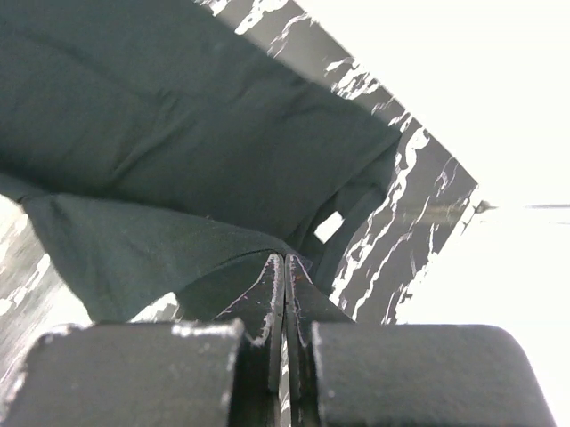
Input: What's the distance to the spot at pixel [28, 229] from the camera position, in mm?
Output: The spot at pixel [28, 229] sits about 339 mm away.
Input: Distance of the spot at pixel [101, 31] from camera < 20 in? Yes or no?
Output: Yes.
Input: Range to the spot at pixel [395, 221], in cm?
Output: 46.1 cm, roughly.
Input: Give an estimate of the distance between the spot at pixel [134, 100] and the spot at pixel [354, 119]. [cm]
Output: Close to 25.7 cm.
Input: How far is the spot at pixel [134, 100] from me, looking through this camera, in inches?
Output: Roughly 14.4 in.
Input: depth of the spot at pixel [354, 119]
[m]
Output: It's about 0.439 m away.
